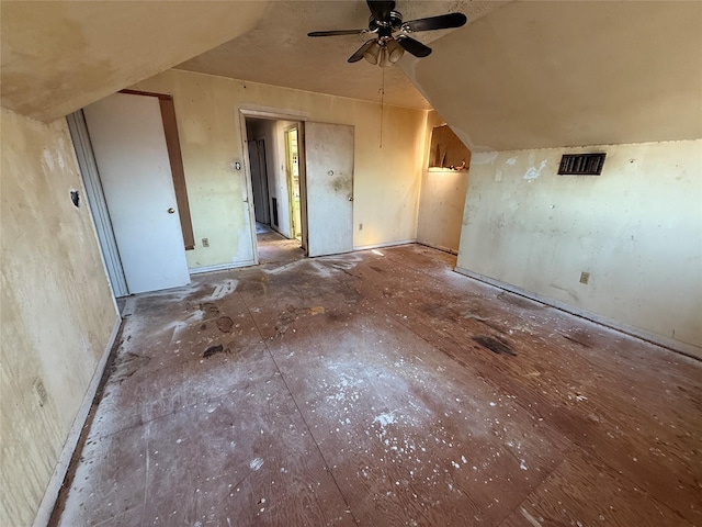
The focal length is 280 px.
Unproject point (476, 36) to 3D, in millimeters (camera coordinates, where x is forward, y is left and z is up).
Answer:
(2109, -959, 1730)

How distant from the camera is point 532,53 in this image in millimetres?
2029

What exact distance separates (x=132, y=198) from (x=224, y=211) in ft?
3.40

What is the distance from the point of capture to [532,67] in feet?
6.98

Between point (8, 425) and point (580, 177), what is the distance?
3.99 meters

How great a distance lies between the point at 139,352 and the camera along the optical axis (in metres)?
2.08

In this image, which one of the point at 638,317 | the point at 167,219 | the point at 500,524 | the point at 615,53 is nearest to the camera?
the point at 500,524

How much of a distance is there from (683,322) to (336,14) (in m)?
3.53

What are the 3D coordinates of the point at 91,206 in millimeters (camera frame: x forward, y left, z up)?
(2600, 2442, 532)

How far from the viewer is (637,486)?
3.98ft

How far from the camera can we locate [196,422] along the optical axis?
151cm

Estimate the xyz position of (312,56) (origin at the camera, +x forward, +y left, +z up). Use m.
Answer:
(2.69, 0.38, 2.02)

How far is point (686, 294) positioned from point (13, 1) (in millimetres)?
3950

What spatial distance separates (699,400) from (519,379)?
3.39ft

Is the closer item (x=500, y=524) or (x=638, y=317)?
(x=500, y=524)

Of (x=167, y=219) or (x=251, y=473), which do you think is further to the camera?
(x=167, y=219)

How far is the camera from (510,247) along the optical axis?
3.22 m

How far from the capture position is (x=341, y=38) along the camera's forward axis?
90.7 inches

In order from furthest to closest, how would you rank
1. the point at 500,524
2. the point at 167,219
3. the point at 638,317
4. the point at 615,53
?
the point at 167,219 → the point at 638,317 → the point at 615,53 → the point at 500,524

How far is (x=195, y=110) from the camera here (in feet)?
10.7

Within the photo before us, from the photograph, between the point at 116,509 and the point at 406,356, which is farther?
the point at 406,356

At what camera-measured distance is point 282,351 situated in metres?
2.10

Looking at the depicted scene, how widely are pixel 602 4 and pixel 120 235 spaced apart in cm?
415
